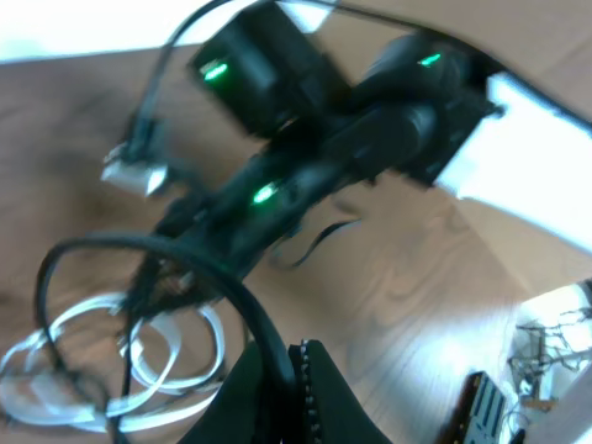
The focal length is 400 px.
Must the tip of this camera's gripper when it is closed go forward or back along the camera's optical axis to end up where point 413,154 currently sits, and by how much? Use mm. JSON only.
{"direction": "forward", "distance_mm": 121}

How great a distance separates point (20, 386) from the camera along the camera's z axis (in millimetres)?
324

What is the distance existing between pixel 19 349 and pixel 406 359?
496 millimetres

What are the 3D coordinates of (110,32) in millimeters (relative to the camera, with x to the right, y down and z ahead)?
(-253, -258, 536)

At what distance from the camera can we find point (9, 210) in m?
0.385

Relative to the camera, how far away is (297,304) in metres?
0.538

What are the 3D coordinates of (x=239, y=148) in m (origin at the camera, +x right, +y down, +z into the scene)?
(-0.088, -0.114, 0.624)

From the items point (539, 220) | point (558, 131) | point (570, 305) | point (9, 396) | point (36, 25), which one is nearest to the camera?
point (558, 131)

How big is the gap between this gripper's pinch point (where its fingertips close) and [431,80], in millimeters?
169

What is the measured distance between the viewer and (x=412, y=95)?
8.24 inches

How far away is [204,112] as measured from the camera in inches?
24.20

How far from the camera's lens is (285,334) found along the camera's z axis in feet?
1.649

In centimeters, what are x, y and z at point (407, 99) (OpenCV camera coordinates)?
(5.8, -6.4, 21.1)

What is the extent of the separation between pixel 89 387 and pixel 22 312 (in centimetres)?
9.0

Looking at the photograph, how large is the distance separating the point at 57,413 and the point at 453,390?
55.3cm

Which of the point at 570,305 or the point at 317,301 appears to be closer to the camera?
the point at 317,301

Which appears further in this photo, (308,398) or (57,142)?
(57,142)

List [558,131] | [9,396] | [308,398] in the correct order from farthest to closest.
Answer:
[9,396]
[558,131]
[308,398]

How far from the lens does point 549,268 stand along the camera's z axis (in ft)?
2.939

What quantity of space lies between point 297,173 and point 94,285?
10.46 inches

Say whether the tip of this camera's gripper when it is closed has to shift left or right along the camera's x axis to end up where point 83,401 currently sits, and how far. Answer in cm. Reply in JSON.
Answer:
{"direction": "left", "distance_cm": 18.4}

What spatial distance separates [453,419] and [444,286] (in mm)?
241

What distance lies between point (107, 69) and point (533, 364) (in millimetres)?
2822

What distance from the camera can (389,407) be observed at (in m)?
0.542

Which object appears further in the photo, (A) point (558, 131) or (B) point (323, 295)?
(B) point (323, 295)

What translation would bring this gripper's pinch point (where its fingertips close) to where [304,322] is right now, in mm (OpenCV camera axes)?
(14, 99, 434)

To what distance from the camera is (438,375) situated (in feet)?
2.072
